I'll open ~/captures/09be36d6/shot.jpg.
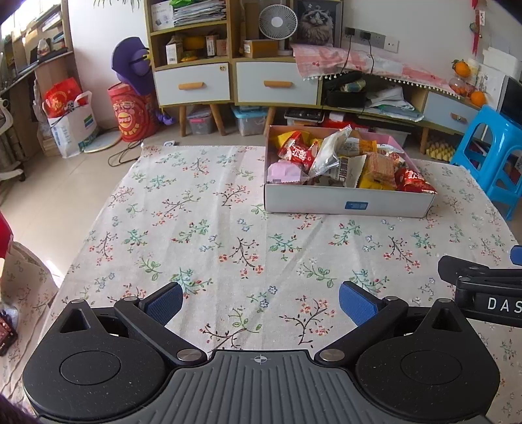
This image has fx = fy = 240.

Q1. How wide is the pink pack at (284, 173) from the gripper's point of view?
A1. 44 mm

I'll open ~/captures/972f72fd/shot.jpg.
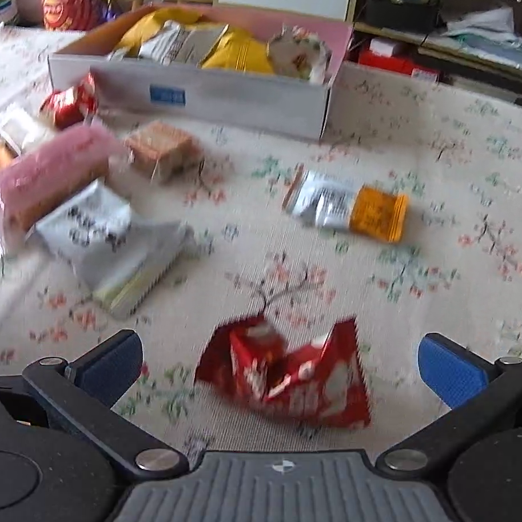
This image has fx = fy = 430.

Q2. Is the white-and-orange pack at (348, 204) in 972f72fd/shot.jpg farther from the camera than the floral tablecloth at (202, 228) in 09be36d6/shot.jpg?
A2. no

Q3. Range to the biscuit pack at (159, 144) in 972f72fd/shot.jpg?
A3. 258 mm

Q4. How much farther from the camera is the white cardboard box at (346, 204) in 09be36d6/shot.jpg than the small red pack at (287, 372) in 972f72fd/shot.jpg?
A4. 163 mm

